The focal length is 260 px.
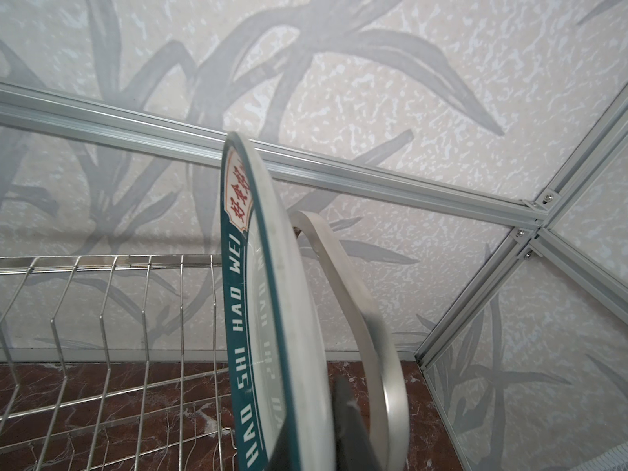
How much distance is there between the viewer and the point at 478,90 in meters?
0.32

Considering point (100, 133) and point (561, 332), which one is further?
point (561, 332)

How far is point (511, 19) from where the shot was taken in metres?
0.29

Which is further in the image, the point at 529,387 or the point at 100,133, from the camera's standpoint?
the point at 529,387

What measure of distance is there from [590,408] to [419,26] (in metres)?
0.52

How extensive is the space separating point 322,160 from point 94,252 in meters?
0.34

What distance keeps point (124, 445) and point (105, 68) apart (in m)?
0.45

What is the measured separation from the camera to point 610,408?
0.34 metres

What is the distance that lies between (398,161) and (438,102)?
0.261ft

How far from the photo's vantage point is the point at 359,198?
0.39m

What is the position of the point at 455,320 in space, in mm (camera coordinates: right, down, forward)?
(300, 168, 555)

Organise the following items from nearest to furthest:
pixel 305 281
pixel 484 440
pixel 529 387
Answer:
1. pixel 305 281
2. pixel 529 387
3. pixel 484 440

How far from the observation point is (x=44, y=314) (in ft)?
1.39

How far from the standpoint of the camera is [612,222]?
1.173 feet

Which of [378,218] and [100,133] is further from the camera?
[378,218]

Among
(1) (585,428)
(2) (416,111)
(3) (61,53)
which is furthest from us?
(1) (585,428)

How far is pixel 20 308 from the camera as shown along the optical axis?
41.1 cm

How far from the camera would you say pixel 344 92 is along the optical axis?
30.7cm

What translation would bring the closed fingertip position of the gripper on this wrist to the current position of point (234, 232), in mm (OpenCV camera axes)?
(-52, -53, 79)

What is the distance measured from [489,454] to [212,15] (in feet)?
2.46

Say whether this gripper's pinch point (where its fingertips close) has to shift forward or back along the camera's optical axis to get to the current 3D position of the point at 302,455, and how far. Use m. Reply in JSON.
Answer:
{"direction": "back", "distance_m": 0.038}

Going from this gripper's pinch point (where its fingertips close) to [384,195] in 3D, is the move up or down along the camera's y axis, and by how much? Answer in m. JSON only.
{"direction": "up", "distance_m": 0.101}

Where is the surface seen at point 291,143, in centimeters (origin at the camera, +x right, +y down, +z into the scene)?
(-2.8, -10.6, 33.2)

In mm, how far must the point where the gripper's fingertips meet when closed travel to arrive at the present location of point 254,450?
89

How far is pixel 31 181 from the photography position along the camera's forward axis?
313mm

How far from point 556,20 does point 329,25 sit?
0.26 metres

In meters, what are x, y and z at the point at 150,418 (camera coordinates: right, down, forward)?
(-0.249, 0.262, 0.407)
